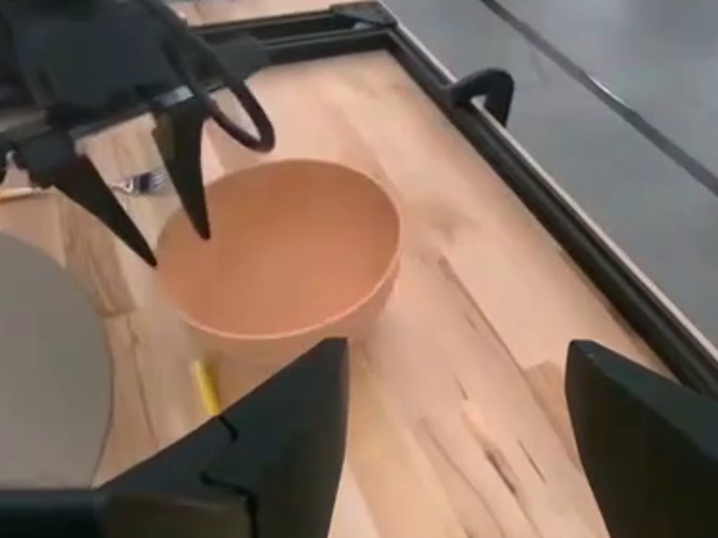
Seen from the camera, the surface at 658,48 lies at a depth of 255 centimeters.
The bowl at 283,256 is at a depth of 45 centimeters.
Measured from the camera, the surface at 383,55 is 69 centimeters away.
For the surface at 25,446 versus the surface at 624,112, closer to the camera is the surface at 25,446.
